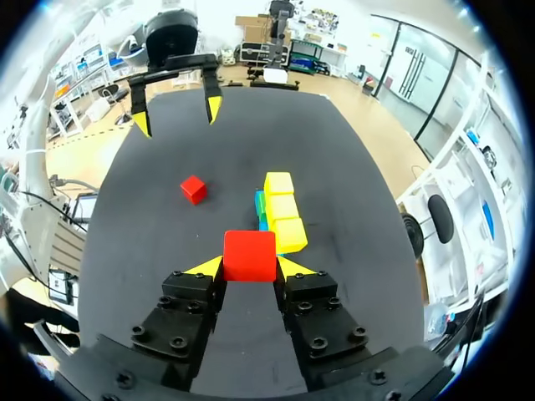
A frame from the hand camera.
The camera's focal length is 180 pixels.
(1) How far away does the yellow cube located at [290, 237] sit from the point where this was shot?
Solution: About 0.174 meters.
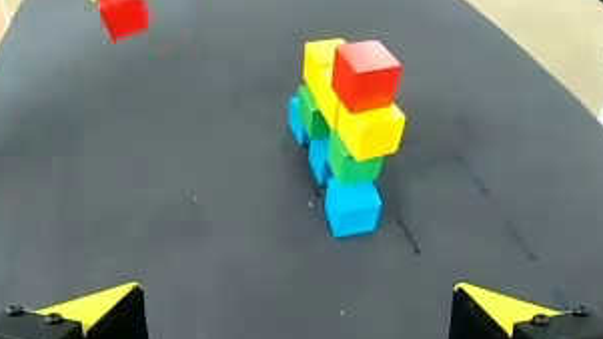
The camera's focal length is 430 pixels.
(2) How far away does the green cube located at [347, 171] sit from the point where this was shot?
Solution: About 0.276 meters.
